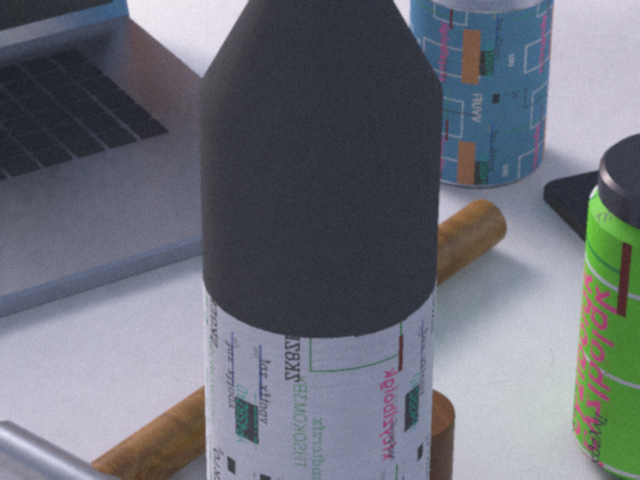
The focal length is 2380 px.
Q: How far back from the lens is pixel x=194, y=211? Report lengths in centimetres.
A: 120.5 centimeters
Q: Guess how far pixel x=395, y=471 is from the lens. Report lengths in centimetres.
A: 90.3 centimeters
Q: Distance of pixel x=573, y=77 from the lens? Report lengths in centimetres.
A: 135.5 centimeters
Q: Please give distance of pixel x=395, y=471 from pixel x=573, y=77. Report lengths in centimetres.
A: 50.0 centimeters
Q: For this image, determine the depth of pixel x=373, y=154. Report lengths in centimetres.
A: 82.1 centimeters
Q: Find the depth of pixel x=598, y=464. Report lengths in centimetres.
A: 103.8 centimeters
Q: Estimate the distance from the camera to pixel x=105, y=468. Report lengths in centimetres.
A: 100.3 centimeters
